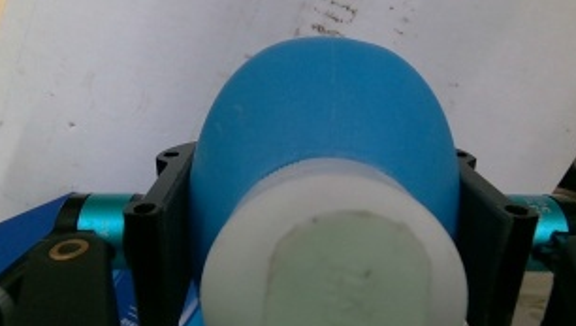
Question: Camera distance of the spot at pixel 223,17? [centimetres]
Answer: 34.5 cm

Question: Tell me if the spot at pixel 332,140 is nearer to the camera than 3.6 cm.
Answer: Nope

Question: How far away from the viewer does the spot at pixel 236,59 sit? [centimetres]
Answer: 35.1 cm

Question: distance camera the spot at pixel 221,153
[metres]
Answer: 0.088 m

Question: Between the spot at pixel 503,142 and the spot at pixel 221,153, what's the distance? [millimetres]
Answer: 334 mm

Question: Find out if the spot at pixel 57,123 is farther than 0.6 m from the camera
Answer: Nope

